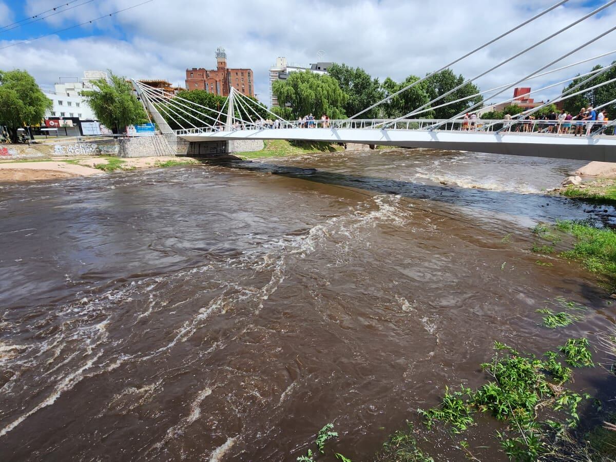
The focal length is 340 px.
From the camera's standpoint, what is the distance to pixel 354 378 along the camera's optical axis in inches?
217

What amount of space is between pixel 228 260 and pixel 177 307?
3.02 m

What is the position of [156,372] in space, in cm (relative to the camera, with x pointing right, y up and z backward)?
(-251, -235, -567)

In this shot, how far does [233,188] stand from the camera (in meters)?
23.1

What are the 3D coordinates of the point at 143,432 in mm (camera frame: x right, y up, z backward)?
(-2194, -2704, -4591)

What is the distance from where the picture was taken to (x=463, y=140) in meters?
15.9

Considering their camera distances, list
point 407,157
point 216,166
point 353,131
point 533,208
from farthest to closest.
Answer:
1. point 407,157
2. point 216,166
3. point 353,131
4. point 533,208

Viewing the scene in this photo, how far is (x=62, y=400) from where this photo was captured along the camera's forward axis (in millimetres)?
5145

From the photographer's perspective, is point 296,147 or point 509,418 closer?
point 509,418

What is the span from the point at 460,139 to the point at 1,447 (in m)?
17.5

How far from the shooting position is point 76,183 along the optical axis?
24.0 meters

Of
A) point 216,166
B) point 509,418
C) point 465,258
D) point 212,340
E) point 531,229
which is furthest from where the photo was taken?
point 216,166

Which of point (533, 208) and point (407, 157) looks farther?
point (407, 157)

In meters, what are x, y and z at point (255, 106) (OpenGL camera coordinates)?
(-8.23, 19.63, -53.54)

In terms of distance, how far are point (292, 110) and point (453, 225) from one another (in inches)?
1659

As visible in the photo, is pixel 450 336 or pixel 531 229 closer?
pixel 450 336

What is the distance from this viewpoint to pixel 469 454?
4.04 m

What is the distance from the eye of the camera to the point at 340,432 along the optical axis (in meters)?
4.52

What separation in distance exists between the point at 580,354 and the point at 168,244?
1140 centimetres

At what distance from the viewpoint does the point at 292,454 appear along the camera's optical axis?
4257 millimetres

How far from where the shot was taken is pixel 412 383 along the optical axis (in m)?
5.34

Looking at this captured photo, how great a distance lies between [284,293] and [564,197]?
19693 millimetres

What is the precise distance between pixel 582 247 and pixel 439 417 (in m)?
9.47
